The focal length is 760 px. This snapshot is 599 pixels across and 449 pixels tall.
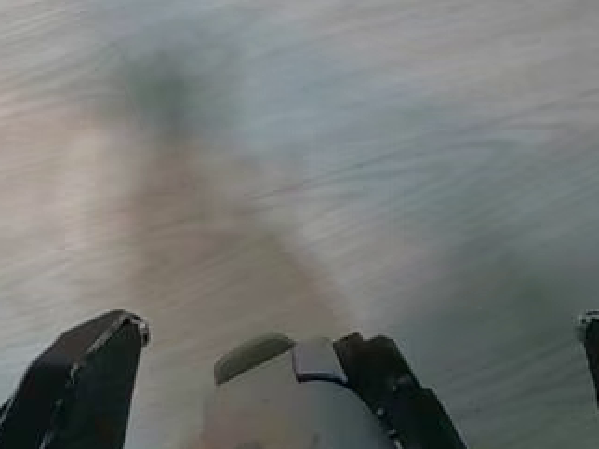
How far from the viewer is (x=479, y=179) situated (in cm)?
54.9

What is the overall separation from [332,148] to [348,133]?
0.016 metres

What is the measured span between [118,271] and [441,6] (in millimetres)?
303

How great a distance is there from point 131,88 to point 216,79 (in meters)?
0.061

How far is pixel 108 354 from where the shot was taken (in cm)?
10.1

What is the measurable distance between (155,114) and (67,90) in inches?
2.51

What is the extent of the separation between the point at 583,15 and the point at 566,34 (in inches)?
0.81

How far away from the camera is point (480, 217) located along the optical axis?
547 mm

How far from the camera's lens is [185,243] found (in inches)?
20.89

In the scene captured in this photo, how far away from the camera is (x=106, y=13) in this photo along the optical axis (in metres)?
0.541

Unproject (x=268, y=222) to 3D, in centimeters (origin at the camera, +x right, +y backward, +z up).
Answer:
(-2.2, -53.6, 0.2)

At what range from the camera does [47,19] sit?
0.539 m

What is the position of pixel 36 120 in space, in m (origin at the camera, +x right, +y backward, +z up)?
(-0.185, -0.531, 0.074)

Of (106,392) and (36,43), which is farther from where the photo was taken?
(36,43)

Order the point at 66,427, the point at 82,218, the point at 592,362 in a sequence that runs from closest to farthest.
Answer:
the point at 66,427, the point at 592,362, the point at 82,218

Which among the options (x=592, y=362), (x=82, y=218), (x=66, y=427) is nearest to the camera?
(x=66, y=427)

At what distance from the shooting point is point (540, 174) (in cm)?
55.3

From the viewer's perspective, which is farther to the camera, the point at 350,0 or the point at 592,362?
the point at 350,0

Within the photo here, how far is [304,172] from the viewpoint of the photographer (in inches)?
21.23

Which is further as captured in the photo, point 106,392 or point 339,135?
point 339,135

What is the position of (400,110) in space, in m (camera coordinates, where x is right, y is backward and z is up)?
(0.073, -0.547, 0.083)

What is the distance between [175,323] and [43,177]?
0.137 metres

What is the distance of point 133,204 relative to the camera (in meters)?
0.530
